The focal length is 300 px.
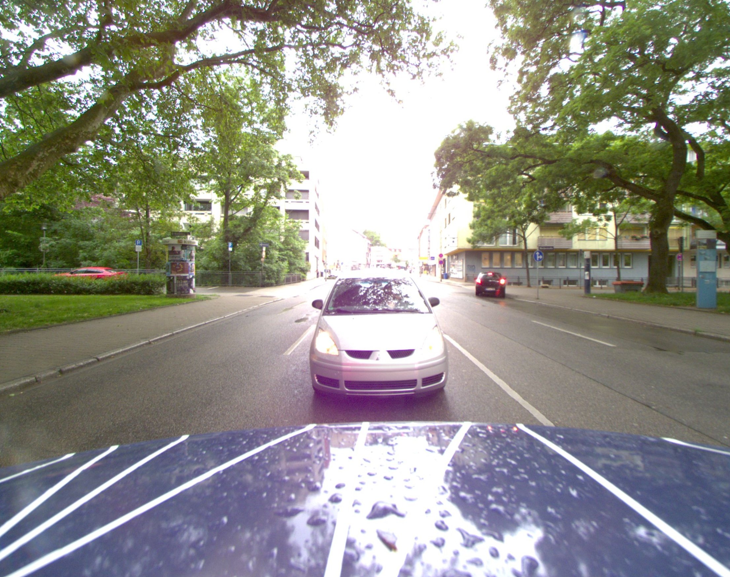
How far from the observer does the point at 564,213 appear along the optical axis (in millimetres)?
32614

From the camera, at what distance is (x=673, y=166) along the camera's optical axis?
13502 mm

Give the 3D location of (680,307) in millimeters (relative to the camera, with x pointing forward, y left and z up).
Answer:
(11569, -12123, -692)

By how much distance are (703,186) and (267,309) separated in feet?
72.2

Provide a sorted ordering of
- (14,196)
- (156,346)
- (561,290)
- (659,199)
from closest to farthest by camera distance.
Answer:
(156,346) < (14,196) < (659,199) < (561,290)

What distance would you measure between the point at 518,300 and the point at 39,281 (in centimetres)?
2551

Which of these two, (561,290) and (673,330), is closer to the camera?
(673,330)

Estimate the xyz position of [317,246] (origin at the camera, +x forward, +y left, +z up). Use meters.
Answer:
(55.13, 8.67, 7.88)

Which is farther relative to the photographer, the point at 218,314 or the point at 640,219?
the point at 640,219

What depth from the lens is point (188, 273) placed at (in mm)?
14157

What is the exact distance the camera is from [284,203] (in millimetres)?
44088

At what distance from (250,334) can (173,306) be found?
616 cm

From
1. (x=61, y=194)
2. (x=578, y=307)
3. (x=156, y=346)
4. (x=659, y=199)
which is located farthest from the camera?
(x=61, y=194)

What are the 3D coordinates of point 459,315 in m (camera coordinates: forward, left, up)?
(10.74, -3.34, -0.93)

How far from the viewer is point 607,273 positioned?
34.9 meters

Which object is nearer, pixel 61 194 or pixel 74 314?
pixel 74 314

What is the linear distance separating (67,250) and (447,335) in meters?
33.6

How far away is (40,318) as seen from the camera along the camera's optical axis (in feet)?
27.0

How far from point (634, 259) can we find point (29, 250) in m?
62.1

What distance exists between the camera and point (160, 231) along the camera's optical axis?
92.0 ft

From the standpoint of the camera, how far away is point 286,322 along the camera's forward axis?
31.8 feet

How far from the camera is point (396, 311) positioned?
440 cm

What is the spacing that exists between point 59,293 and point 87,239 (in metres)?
12.4
